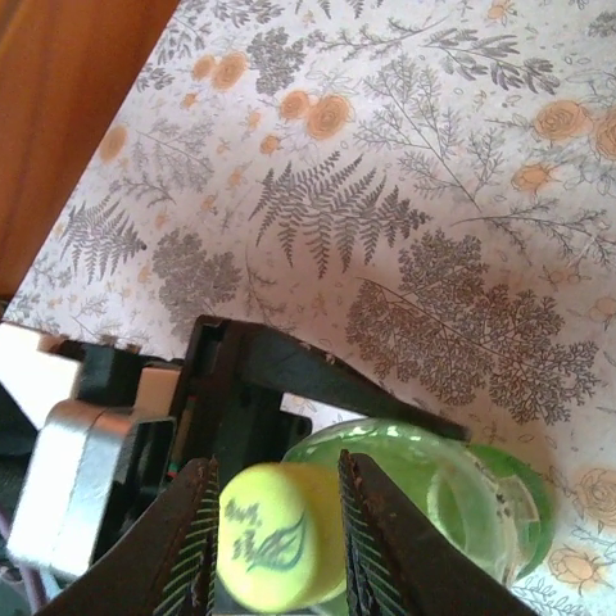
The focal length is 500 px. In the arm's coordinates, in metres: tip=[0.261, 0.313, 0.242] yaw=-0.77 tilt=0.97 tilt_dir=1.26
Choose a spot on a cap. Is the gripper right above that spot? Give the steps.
Cap: at (268, 537)
Where the gripper would land: (313, 481)
Gap right in the image ≈ -0.009 m
Gap up in the image ≈ -0.011 m
Image right, in the arm's axes = (cos(yaw), sin(yaw)) = (cos(-0.77), sin(-0.77)) = (0.718, -0.696)
Image up, in the arm's axes = (-sin(yaw), cos(yaw)) = (0.696, 0.718)
Move = gap right × image right + gap up × image up = -0.009 × (0.718, -0.696) + (-0.011) × (0.696, 0.718) = (-0.014, -0.002) m
New position = tip + move = (0.261, 0.313) + (-0.014, -0.002) = (0.247, 0.311) m
Distance to move = √((-0.014)² + (-0.002)²) = 0.014 m
Lined up (within 0.02 m)? 0.014 < 0.02, so yes
